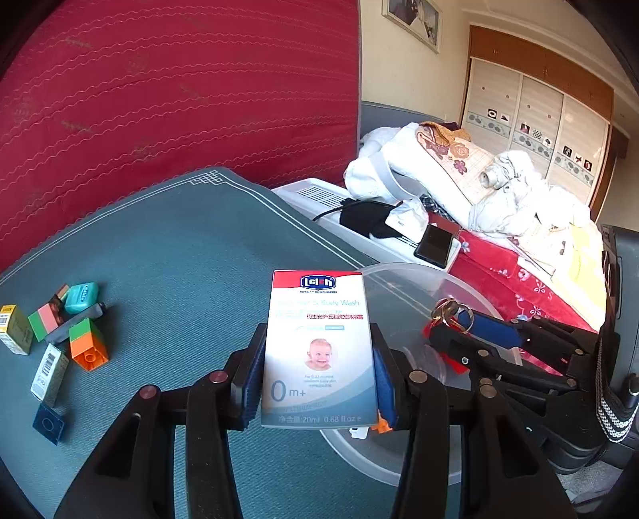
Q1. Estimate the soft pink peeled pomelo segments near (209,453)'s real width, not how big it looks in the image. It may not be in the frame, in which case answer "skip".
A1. skip

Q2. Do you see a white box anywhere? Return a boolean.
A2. True

